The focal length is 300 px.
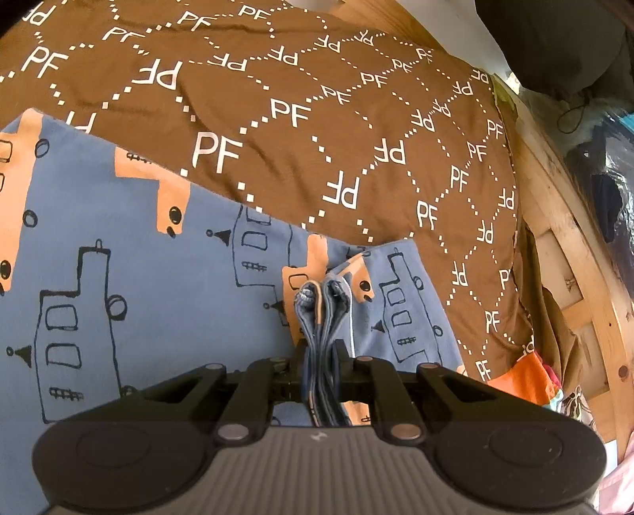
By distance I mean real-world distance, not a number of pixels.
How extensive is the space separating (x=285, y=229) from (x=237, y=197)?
0.124 feet

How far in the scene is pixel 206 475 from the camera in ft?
0.148

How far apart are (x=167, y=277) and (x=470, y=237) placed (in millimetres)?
307

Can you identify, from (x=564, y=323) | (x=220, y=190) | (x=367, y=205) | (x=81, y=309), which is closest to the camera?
(x=81, y=309)

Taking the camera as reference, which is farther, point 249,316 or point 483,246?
point 483,246

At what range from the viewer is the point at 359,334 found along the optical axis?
0.191 meters

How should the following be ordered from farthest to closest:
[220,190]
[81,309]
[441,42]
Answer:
[441,42] → [220,190] → [81,309]

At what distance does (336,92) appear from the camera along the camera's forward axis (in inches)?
9.82

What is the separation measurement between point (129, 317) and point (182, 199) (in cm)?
6.7

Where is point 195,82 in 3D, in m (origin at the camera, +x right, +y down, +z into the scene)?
(-0.087, -0.132, 0.159)

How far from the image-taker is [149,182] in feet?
0.414

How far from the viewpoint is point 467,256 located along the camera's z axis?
1.008 ft

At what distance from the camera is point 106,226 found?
11.4 centimetres

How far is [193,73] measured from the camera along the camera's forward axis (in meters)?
0.159

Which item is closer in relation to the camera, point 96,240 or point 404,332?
point 96,240

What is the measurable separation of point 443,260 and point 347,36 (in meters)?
0.310

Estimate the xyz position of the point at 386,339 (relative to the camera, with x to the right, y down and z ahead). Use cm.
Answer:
(4.5, 4.5, 19.7)

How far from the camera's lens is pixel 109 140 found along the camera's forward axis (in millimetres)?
128

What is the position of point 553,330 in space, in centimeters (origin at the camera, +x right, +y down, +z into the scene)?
(31.9, 7.7, 30.4)

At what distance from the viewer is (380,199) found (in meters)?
0.244

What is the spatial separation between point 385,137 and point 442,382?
239 millimetres

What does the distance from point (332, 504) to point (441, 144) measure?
33.6cm

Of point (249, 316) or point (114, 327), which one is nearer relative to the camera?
point (114, 327)
